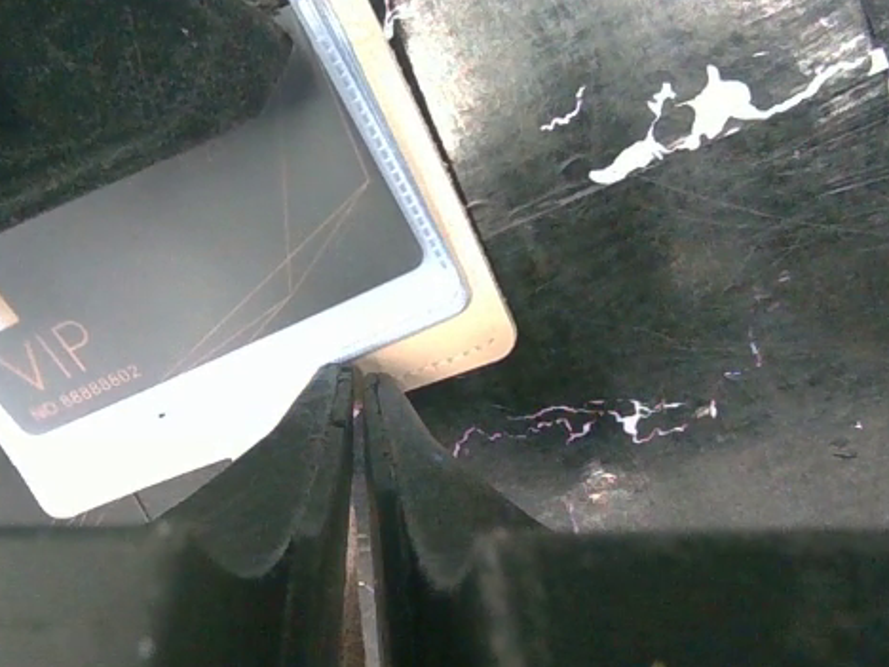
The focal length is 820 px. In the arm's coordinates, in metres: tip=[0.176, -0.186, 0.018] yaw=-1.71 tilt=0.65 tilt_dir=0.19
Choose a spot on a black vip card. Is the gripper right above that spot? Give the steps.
Black vip card: pixel (255, 230)
Spot straight below the gripper: (353, 388)
Offset right in the picture: about -0.016 m
Offset up in the picture: about 0.029 m
Picture right, in the arm's axes = (cos(yaw), sin(yaw)) = (cos(-1.71), sin(-1.71)) = (-0.139, -0.990)
Picture up, in the arm's axes = (-sin(yaw), cos(yaw)) = (0.990, -0.139)
Move = offset right * picture right + offset up * picture up = -0.016 * (-0.139, -0.990) + 0.029 * (0.990, -0.139) = (0.031, 0.012) m
Goal = tip + move = (0.176, -0.186) + (0.031, 0.012) = (0.207, -0.174) m
Length of the move = sqrt(0.031^2 + 0.012^2) = 0.033 m
Lined up (within 0.02 m)? 0.033 >= 0.02, so no
